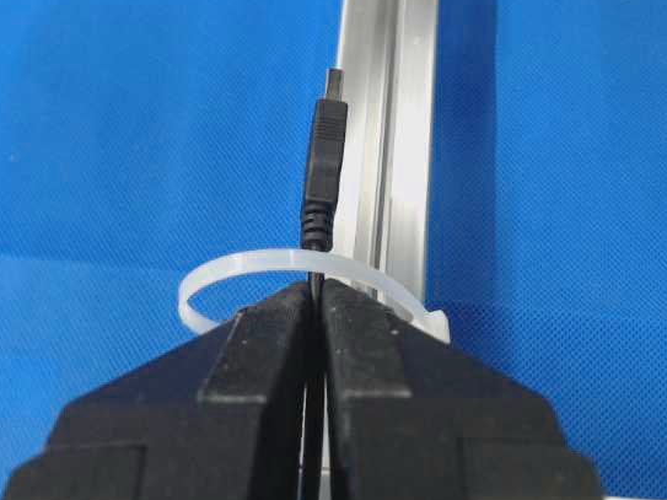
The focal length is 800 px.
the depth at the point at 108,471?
The point at 108,471 appears at a camera distance of 6.8 centimeters.
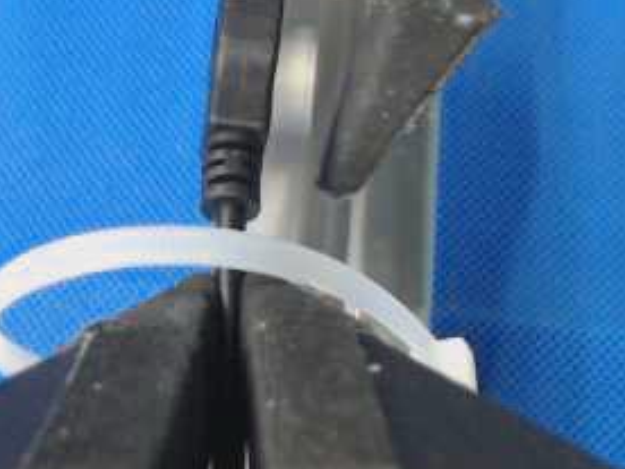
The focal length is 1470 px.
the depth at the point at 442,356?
The point at 442,356 appears at a camera distance of 19.0 centimeters.
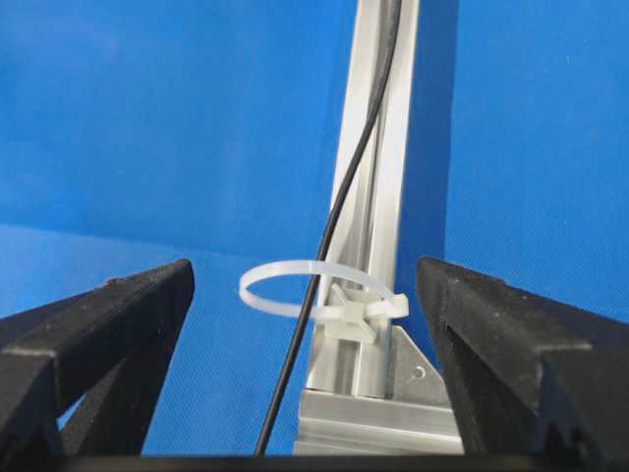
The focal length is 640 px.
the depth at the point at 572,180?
The point at 572,180 appears at a camera distance of 29.3 centimeters.
